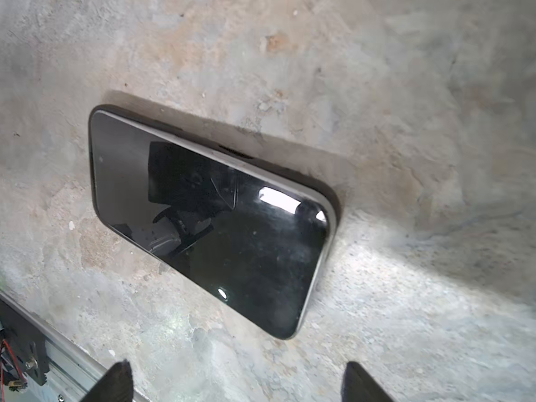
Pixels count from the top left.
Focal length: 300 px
Within 1.6in, is the end effector aimed at the phone located at (222, 214)? True or false? Answer: true
depth from camera for the phone located at (222, 214)
I need it in inches. Round it. Reply in plain English. Answer: The depth at the phone located at (222, 214) is 6in.
